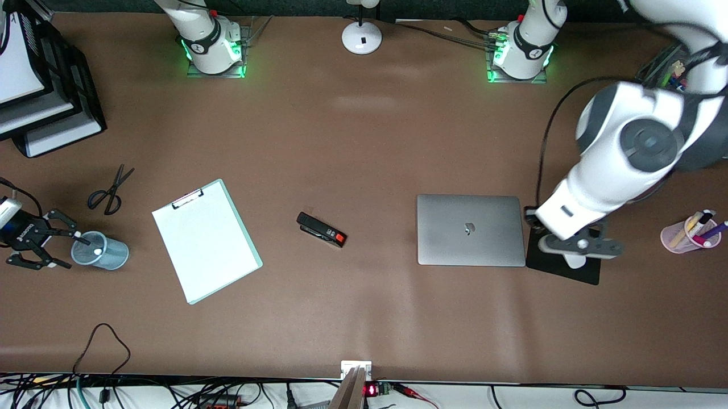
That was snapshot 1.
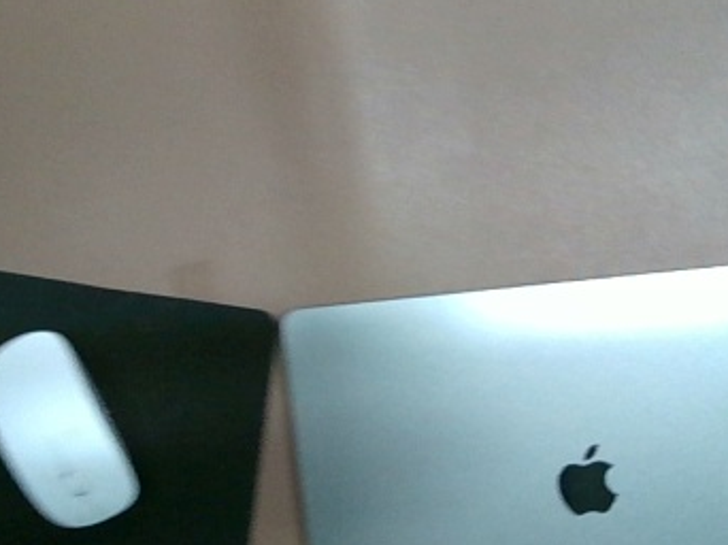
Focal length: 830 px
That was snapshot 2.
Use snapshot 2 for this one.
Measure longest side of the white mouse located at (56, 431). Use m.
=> I make the white mouse located at (56, 431) about 0.112m.
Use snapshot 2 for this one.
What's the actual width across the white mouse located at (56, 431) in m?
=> Maybe 0.061m.
